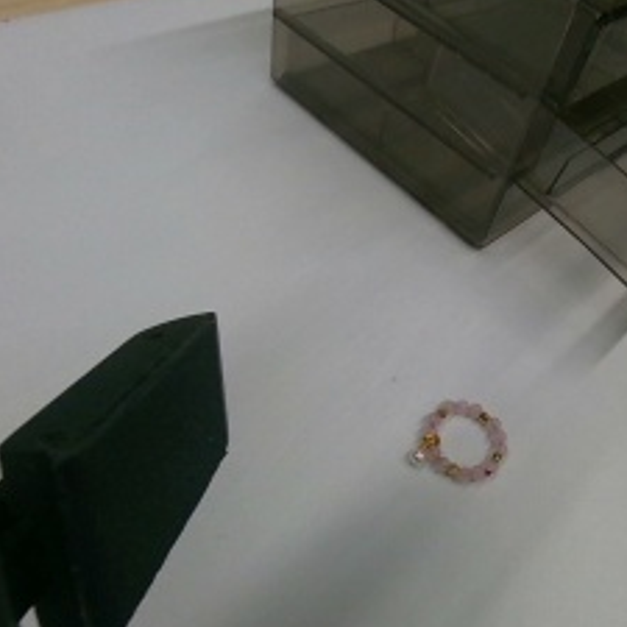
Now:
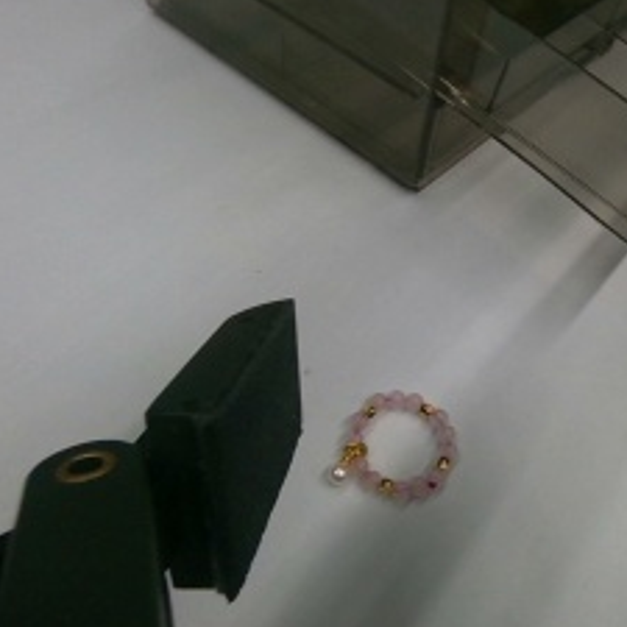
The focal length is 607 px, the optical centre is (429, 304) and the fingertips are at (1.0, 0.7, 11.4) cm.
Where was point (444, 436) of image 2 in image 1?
[497, 437]
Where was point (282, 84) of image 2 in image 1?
[377, 153]
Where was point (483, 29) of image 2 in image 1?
[550, 133]
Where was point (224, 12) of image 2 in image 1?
[332, 89]
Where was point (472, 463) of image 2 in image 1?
[517, 460]
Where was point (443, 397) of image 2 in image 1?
[497, 409]
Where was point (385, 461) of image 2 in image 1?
[453, 451]
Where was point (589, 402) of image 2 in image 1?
[609, 425]
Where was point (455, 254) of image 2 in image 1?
[509, 301]
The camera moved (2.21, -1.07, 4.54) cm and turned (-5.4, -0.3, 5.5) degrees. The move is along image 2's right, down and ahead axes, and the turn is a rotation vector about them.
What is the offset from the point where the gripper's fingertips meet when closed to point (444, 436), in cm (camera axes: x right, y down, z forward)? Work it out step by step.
Same point in image 1: (497, 437)
Lens distortion: small
Without the rotation = (497, 437) rotated by (5.4, 0.3, -5.5) degrees = (509, 371)
Disparity in x = 509 - 444 = 65 px
Pixels from centre = 509 - 429 = 80 px
Depth = (focal length * move right - pixels from centre * move ahead) / disparity = (607 * 2.21 - 80 * 4.54) / 65 = (1341.47 - 363.2) / 65 = 978.27 / 65 = 15.1 cm
Right of the camera = (x - centre x) * depth / focal length = (444 - 429) * 15.1 / 607 = 0.4 cm
Down from the camera = (y - centre y) * depth / focal length = (436 - 304) * 15.1 / 607 = 3.3 cm
Offset = (right, down, depth) - fingertips = (0.4, 3.3, 15.1) - (1.0, 0.7, 11.4) = (-0.6, 2.6, 3.7) cm
Would closing now pinch that exact spot? no
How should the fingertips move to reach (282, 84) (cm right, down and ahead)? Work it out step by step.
Same point in image 1: (377, 153)
Lens distortion: small
Without the rotation = (377, 153) rotated by (5.4, 0.3, -5.5) degrees = (361, 97)
Disparity in x = 361 - 282 = 79 px
Pixels from centre = 361 - 429 = -68 px
Depth = (focal length * move right - pixels from centre * move ahead) / disparity = (607 * 2.21 - (-68) * 4.54) / 79 = (1341.47 - (-308.72)) / 79 = 1650.19 / 79 = 20.9 cm
Right of the camera = (x - centre x) * depth / focal length = (282 - 429) * 20.9 / 607 = -5.1 cm
Down from the camera = (y - centre y) * depth / focal length = (84 - 304) * 20.9 / 607 = -7.6 cm
Offset = (right, down, depth) - fingertips = (-5.1, -7.6, 20.9) - (1.0, 0.7, 11.4) = (-6.1, -8.3, 9.5) cm
Would closing now pinch that exact spot? no
